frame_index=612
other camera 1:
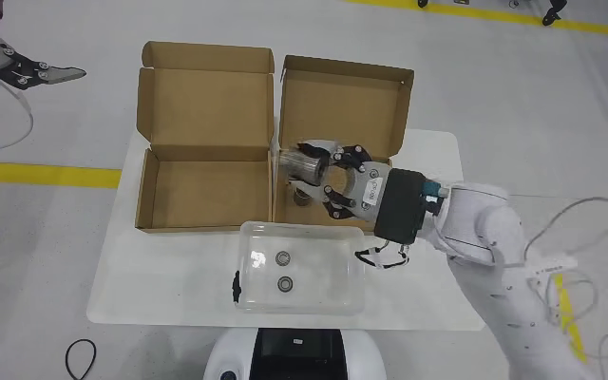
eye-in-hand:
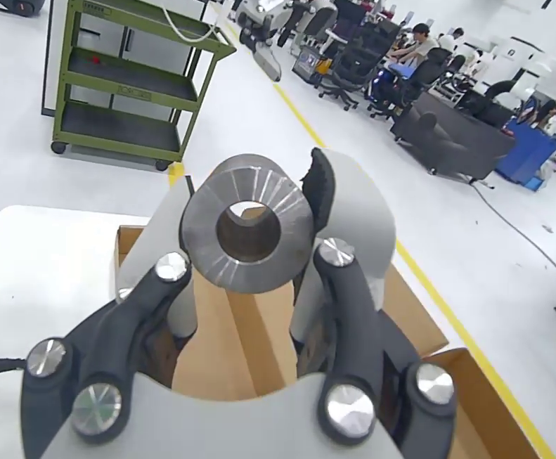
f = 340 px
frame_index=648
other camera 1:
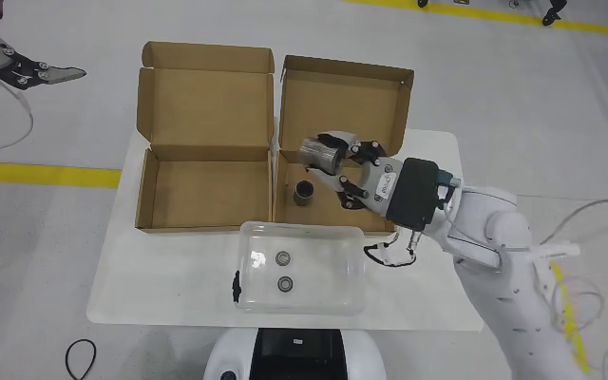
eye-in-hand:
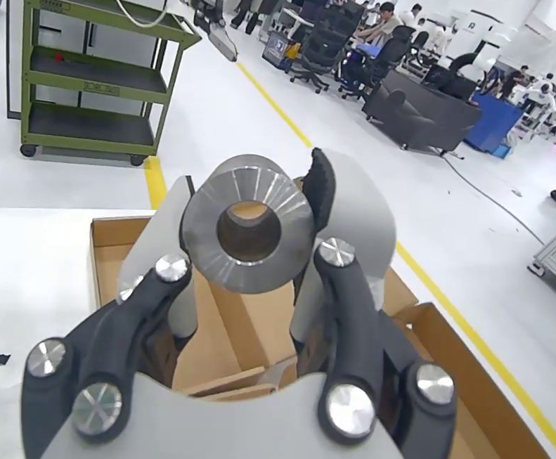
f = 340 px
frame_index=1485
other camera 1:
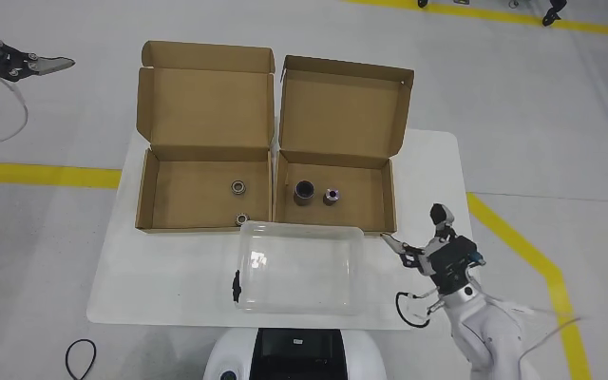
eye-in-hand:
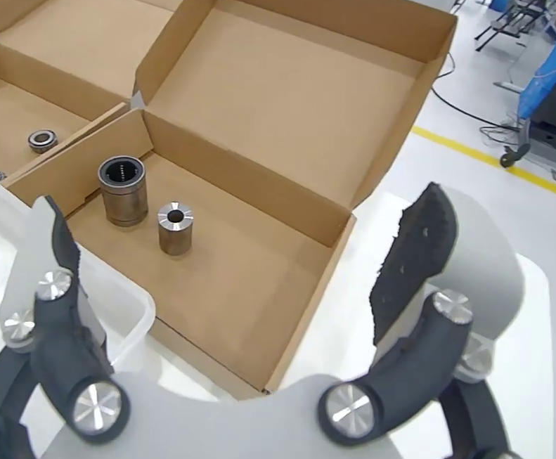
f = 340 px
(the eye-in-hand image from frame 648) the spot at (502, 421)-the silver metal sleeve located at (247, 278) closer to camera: the silver metal sleeve located at (247, 278)
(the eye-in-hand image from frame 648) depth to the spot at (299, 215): 10 centimetres
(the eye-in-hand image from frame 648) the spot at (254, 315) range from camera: 55 centimetres
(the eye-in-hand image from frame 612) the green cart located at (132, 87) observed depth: 139 centimetres
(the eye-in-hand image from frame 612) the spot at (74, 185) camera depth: 144 centimetres
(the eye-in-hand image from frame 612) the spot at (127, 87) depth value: 138 centimetres
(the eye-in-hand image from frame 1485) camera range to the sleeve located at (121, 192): 34 centimetres
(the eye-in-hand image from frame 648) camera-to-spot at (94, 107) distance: 169 centimetres
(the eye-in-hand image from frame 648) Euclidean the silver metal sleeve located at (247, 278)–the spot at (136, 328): 4 centimetres
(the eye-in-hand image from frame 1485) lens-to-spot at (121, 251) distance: 37 centimetres
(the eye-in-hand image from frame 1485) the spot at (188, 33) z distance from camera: 41 centimetres
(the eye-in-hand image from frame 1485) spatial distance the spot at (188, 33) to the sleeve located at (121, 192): 24 centimetres
